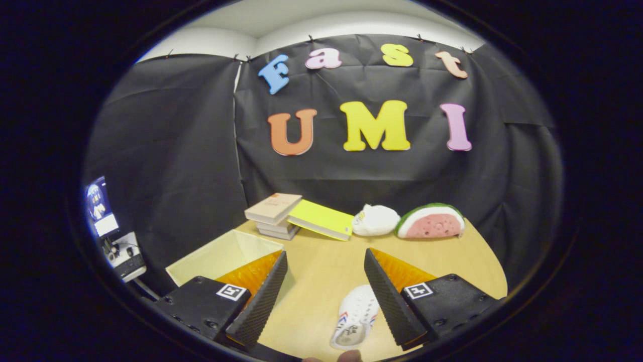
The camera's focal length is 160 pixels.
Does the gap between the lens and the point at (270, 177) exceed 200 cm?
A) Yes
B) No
B)

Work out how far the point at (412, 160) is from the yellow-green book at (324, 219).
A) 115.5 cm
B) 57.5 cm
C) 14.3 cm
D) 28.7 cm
B)

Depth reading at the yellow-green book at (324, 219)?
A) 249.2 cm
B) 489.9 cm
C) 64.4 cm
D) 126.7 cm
C)

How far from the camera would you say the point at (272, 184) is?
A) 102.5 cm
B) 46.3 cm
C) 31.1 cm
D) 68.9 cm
A)

